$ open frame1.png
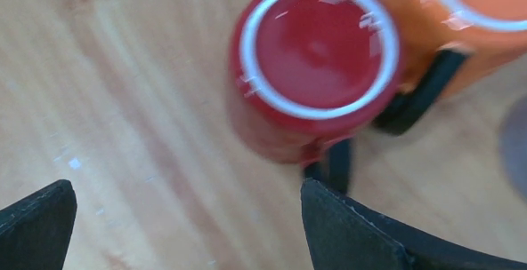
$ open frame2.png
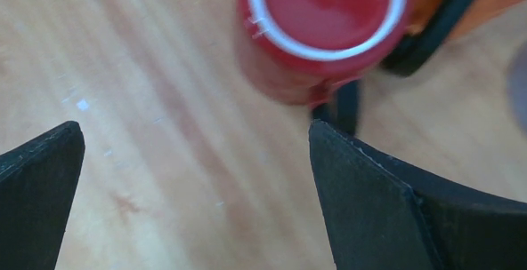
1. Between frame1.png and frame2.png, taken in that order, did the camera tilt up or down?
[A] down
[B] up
A
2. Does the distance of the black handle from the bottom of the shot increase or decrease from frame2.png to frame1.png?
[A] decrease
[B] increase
A
